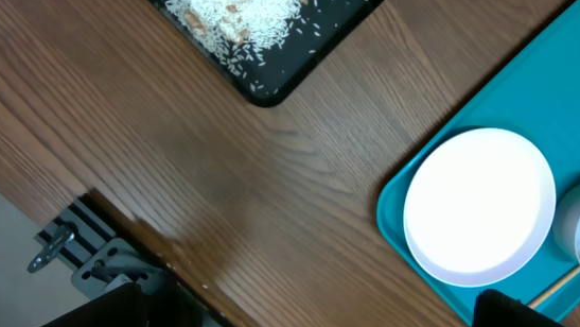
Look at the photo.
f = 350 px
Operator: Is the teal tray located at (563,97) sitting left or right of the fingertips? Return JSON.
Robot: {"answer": "right"}
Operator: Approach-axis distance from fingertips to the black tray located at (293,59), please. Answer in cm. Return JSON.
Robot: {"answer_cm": 29.8}
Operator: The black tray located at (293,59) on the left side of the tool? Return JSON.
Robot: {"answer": true}
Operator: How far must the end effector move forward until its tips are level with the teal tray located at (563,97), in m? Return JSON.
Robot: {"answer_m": 0.334}
